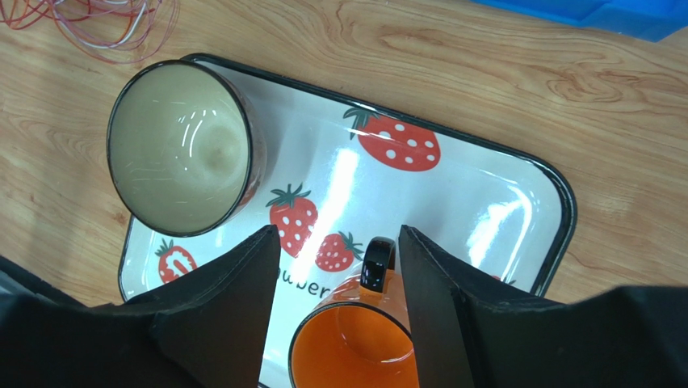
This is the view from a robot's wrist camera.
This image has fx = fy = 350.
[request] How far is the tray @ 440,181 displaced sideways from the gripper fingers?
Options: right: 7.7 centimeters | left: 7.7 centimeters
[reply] right: 7.7 centimeters
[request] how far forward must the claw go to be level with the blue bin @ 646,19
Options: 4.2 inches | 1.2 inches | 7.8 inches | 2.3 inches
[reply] 4.2 inches
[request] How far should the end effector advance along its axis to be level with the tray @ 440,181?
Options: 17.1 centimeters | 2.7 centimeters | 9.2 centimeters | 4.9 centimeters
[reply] 9.2 centimeters
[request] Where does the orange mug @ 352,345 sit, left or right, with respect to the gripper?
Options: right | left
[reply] right
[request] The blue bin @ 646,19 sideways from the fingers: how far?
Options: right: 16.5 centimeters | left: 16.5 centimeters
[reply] right: 16.5 centimeters
